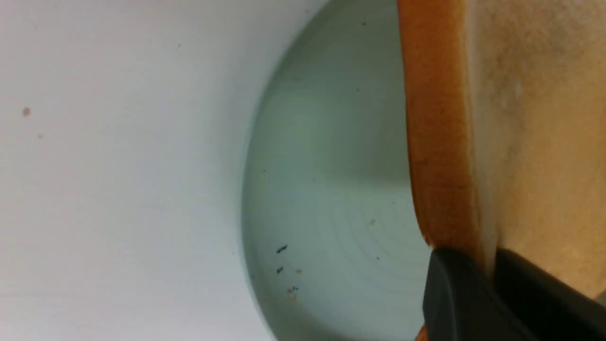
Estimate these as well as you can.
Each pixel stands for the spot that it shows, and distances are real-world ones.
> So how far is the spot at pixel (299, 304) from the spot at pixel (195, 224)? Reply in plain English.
In the real scene, the spot at pixel (299, 304) and the spot at pixel (195, 224) are separated by 54 mm, point to point.
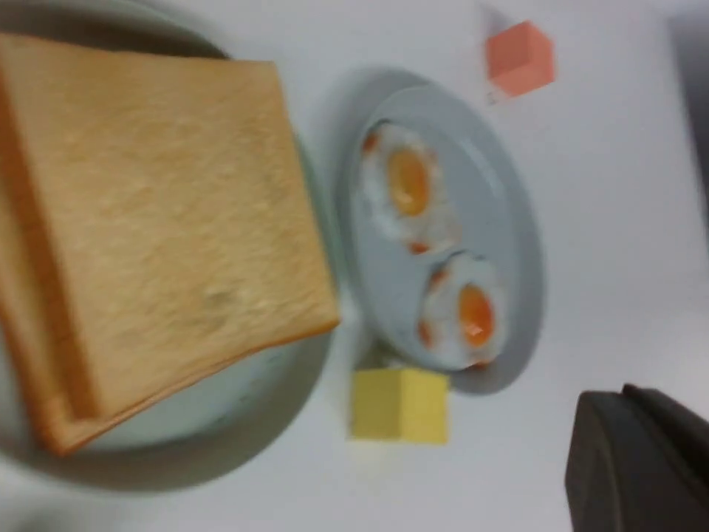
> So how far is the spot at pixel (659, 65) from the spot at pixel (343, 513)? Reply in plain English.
In the real scene, the spot at pixel (659, 65) and the spot at pixel (343, 513) are separated by 703 mm, point to point.
